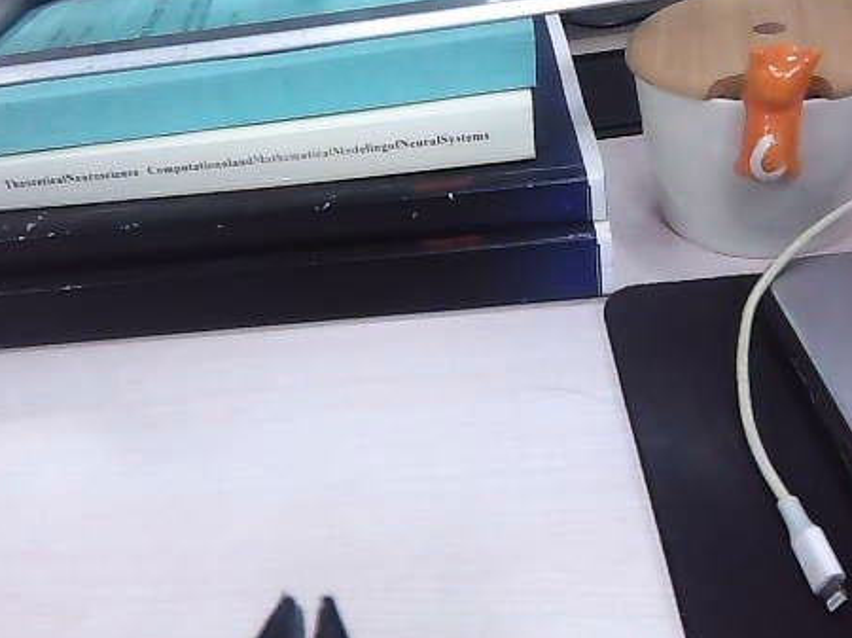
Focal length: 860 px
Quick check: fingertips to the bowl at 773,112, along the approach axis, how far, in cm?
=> ~22.2 cm
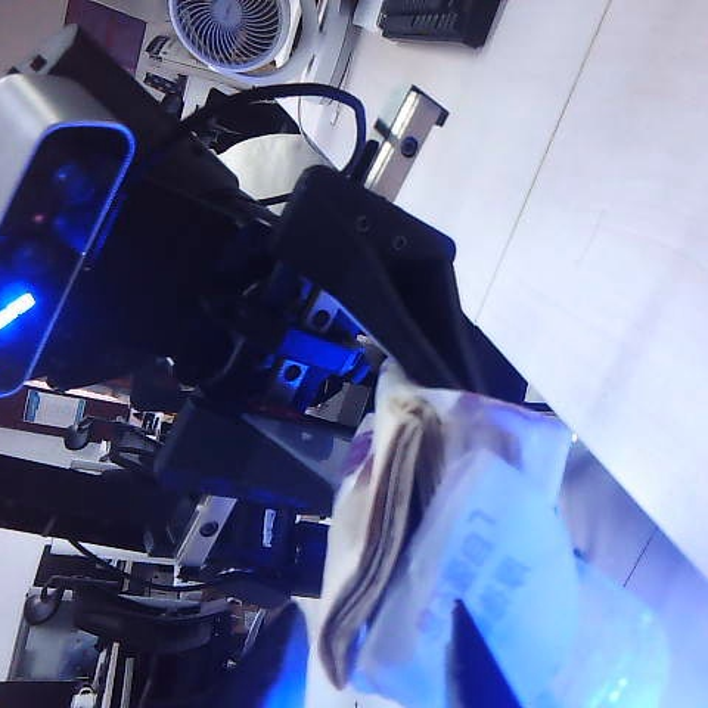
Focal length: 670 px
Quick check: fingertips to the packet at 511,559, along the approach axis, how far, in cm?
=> ~1.2 cm
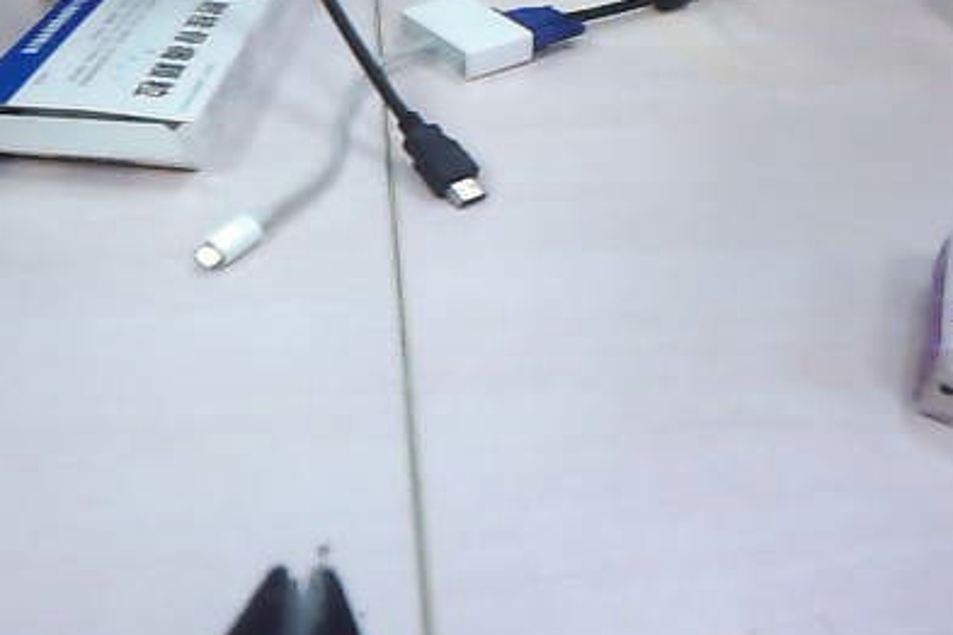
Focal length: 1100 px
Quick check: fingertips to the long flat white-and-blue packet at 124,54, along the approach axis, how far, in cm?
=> ~36.4 cm
